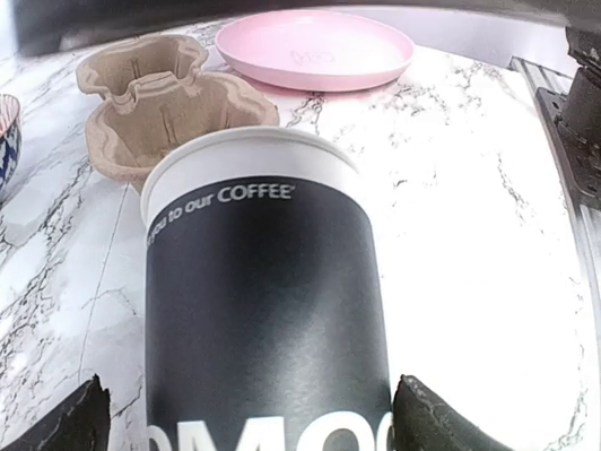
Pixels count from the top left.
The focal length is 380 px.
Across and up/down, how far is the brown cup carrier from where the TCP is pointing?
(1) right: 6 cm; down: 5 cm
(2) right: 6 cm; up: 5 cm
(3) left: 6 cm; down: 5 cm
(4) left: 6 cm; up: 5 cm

4

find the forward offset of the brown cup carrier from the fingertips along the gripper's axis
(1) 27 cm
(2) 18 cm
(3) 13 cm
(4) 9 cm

2

